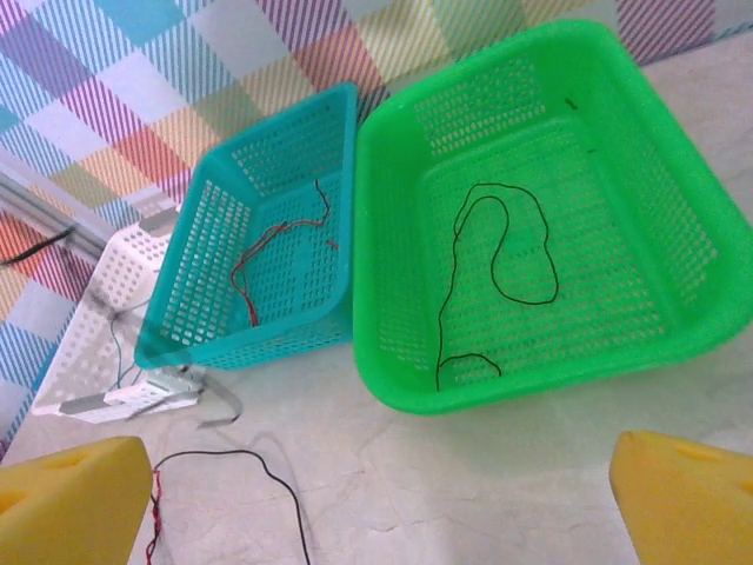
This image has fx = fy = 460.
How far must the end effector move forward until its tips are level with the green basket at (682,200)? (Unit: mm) Roughly 237 mm ahead of the tips.
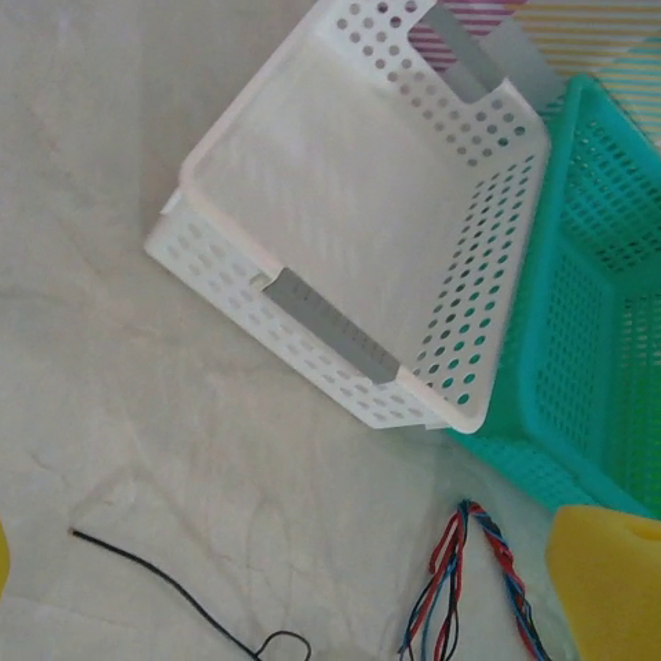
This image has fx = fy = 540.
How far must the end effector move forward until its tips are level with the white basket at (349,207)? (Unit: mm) Roughly 337 mm ahead of the tips.
